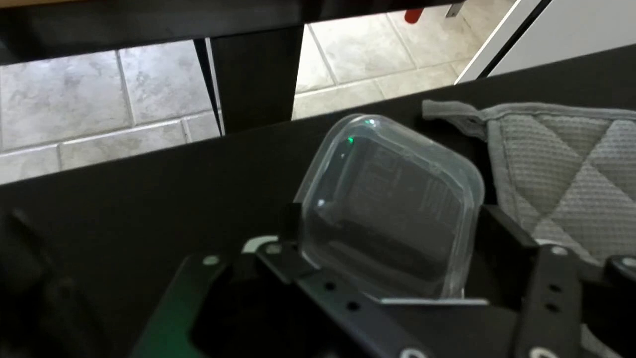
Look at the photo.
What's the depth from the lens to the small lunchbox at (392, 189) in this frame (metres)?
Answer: Around 0.17 metres
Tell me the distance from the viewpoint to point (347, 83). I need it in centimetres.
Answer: Around 112 centimetres
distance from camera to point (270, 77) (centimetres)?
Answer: Around 41 centimetres
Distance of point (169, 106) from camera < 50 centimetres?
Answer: No
